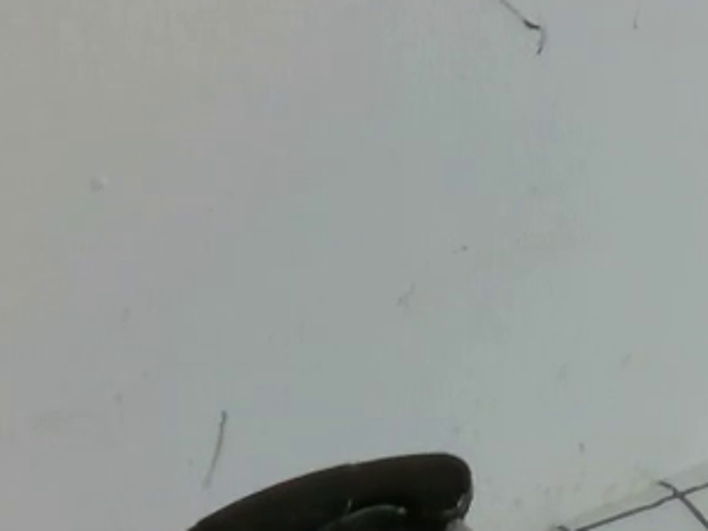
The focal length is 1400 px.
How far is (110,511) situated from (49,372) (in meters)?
0.056

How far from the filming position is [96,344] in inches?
15.72

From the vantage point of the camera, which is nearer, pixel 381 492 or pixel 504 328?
pixel 381 492

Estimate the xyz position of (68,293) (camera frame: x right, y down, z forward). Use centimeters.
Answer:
(-7.7, 0.8, 38.8)

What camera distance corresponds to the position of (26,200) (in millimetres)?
371

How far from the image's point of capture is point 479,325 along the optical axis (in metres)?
0.470

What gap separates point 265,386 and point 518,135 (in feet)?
0.363

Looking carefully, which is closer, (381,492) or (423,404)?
(381,492)

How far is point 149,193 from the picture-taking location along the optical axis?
386mm

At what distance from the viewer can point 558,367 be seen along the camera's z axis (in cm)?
49.6

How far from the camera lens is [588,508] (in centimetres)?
56.1

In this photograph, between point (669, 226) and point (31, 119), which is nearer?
point (31, 119)

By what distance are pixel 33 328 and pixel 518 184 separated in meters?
0.156

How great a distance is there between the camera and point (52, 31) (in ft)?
1.158

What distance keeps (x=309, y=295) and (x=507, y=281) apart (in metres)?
0.074

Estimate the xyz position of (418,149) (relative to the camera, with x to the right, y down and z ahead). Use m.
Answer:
(0.019, -0.034, 0.421)

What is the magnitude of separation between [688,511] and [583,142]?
0.643ft

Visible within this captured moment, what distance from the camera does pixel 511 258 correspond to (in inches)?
18.12

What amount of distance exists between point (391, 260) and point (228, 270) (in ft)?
0.180

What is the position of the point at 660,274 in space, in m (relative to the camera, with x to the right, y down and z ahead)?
(0.109, 0.003, 0.496)

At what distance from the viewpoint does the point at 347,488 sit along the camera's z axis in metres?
0.307
